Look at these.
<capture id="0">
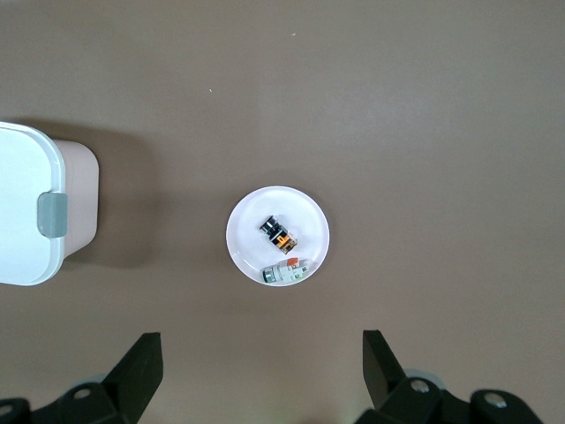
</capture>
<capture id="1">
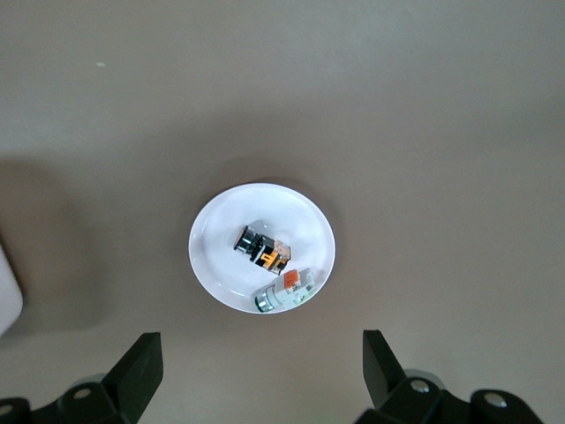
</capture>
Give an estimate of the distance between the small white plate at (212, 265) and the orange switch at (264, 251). Approximately 0.086 metres.
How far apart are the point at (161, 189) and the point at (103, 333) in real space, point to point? Around 0.252 metres.
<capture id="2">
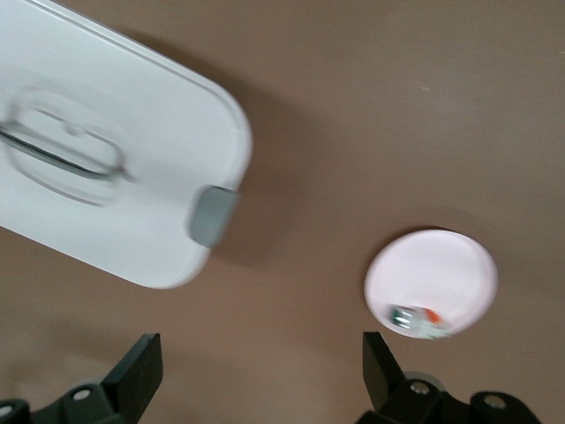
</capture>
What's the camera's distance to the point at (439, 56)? Close to 0.426 metres.
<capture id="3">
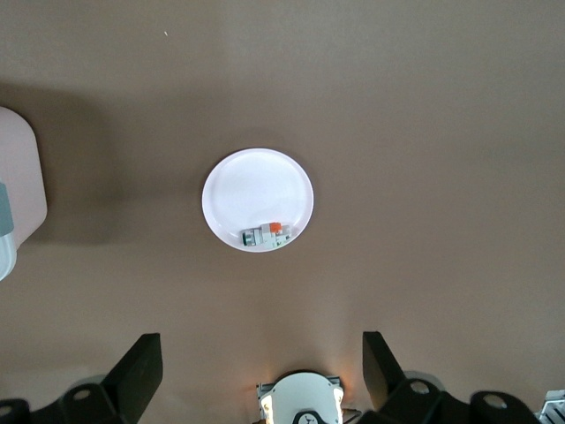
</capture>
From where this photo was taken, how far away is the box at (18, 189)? It's about 0.450 metres away.
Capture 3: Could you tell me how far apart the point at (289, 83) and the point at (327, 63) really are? Best guess: 0.064 metres.
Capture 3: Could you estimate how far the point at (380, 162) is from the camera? Approximately 0.580 metres.
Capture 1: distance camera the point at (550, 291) Estimated at 0.475 metres.
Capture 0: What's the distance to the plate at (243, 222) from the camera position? The plate at (243, 222) sits about 0.625 metres away.
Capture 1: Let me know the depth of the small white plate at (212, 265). Roughly 0.454 metres from the viewpoint.
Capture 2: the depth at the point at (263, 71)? Close to 0.446 metres.
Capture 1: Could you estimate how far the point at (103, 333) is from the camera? It's roughly 0.505 metres from the lens.
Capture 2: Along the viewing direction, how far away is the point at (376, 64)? The depth is 0.435 metres.
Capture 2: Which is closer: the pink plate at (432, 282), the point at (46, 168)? The point at (46, 168) is closer.
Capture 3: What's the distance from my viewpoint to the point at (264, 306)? 0.678 metres or so.
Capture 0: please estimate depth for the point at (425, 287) Approximately 0.632 metres.
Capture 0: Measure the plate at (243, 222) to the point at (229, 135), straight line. Straight line: 0.156 metres.
